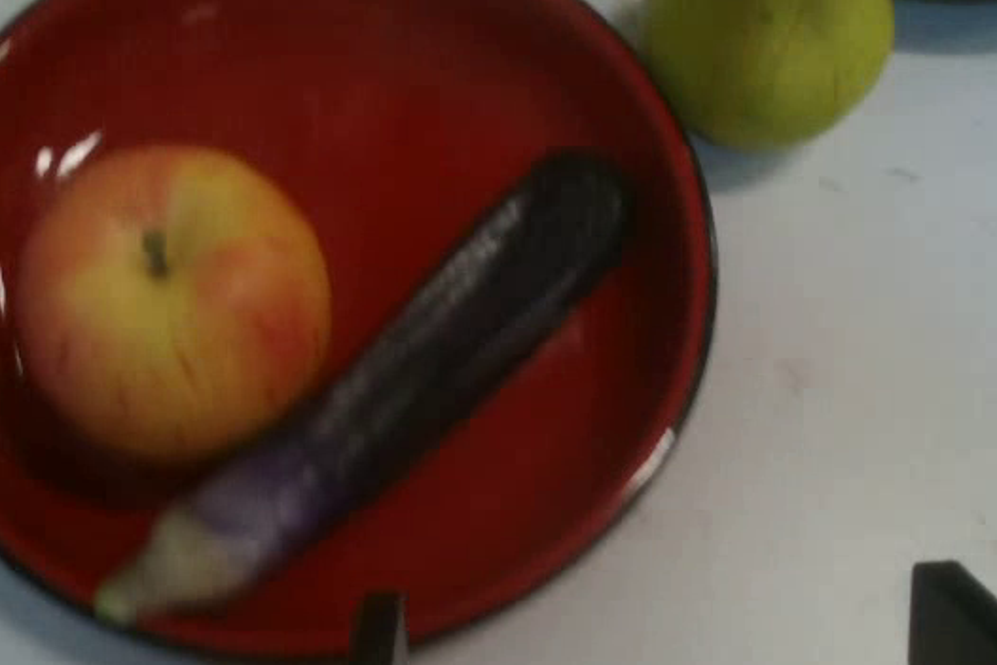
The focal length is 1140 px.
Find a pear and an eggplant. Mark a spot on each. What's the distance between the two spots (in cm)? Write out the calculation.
Pear: pixel (768, 44), depth ≈ 33.8 cm
Eggplant: pixel (393, 391), depth ≈ 32.4 cm
Difference in the image plane ≈ 14.9 cm
Depth difference = 33.8 − 32.4 = 1.4 cm
Straight-line distance = √(difference in the image plane² + depth difference²) = √(14.9² + 1.4²) = 15.0 cm
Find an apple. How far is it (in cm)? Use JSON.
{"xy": [175, 328], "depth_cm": 28.6}
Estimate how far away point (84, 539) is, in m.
0.330
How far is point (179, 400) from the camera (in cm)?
29.0
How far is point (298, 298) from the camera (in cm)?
29.9
